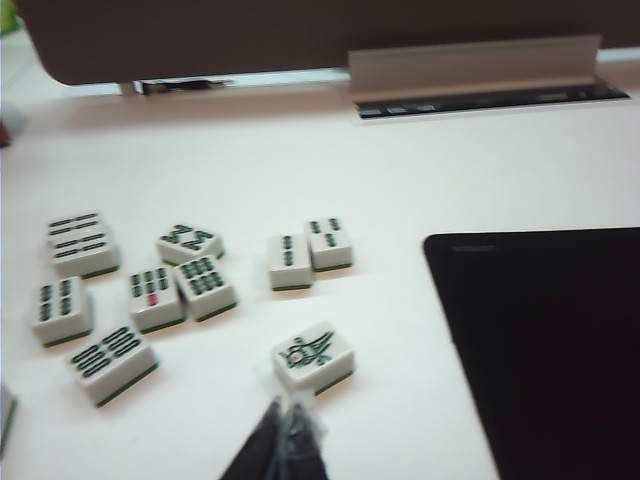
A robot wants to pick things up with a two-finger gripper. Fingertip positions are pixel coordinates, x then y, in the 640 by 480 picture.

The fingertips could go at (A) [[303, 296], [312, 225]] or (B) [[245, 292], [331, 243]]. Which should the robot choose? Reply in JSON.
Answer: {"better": "A", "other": "finger_hits_object"}

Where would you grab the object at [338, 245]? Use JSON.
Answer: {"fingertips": [[256, 263], [364, 253]]}

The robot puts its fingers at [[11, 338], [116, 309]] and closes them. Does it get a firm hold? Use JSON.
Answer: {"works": true}

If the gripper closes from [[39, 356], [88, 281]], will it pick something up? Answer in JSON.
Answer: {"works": true}

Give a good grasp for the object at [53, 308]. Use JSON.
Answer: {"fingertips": [[22, 327], [106, 301]]}

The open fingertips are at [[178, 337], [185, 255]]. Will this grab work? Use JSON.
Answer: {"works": false, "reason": "blocked"}

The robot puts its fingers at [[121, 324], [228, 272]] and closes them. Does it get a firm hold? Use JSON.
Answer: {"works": true}

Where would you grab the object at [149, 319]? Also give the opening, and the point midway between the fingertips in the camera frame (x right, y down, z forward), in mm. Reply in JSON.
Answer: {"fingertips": [[120, 312], [241, 282]], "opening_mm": 89, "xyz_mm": [-111, 42, 346]}

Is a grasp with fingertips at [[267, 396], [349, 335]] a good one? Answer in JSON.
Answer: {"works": true}

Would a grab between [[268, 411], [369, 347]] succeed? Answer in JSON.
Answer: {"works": true}

